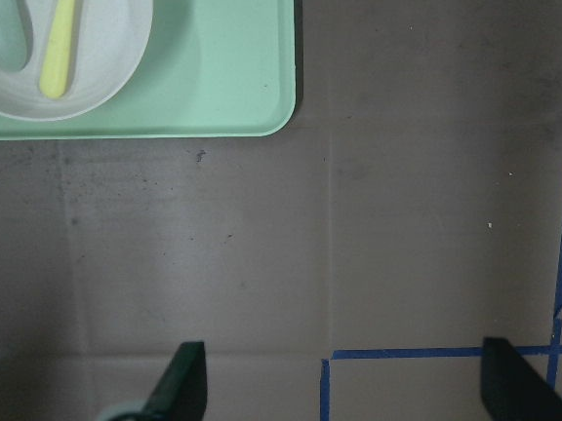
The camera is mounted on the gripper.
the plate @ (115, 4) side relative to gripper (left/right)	left
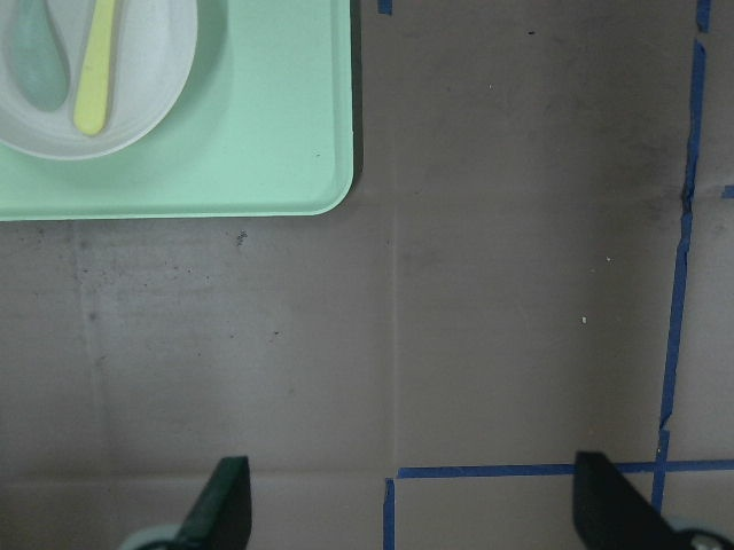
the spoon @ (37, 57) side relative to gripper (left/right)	left
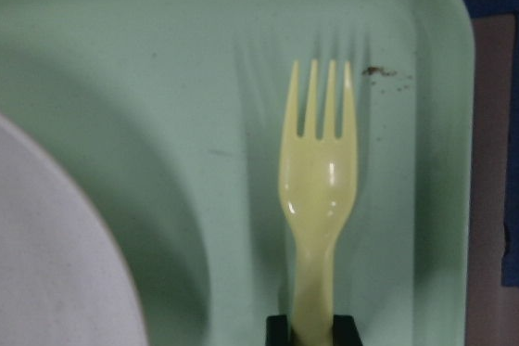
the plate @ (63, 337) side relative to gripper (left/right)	left
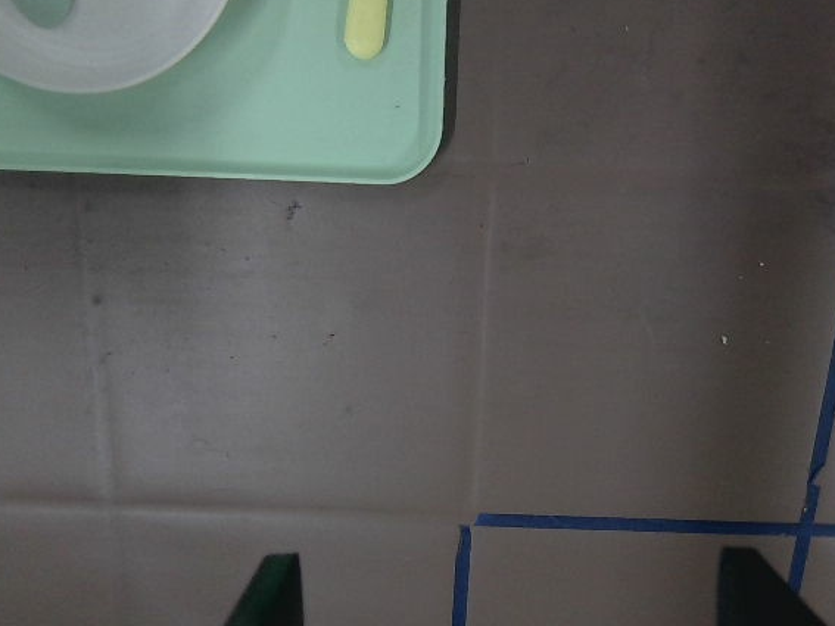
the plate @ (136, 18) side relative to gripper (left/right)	left
